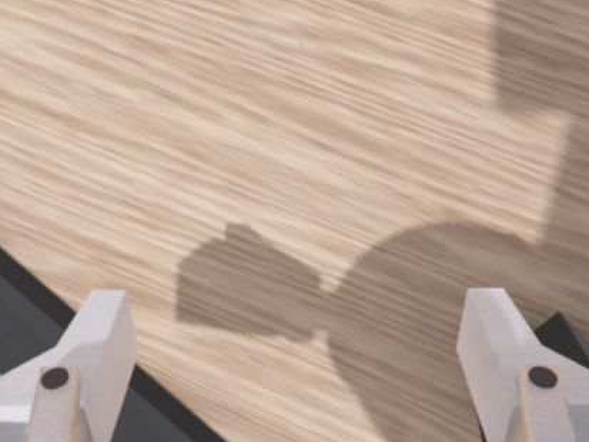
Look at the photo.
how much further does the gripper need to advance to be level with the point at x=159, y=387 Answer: That'd be 42 mm.
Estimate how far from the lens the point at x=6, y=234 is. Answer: Its depth is about 197 mm.
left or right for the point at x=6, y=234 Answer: Left, as far as I can tell.
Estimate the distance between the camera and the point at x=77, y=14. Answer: The camera is 173 mm from the point at x=77, y=14.
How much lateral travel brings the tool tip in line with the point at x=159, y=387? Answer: About 45 mm to the left, I think.
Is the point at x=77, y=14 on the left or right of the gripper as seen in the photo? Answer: The answer is left.
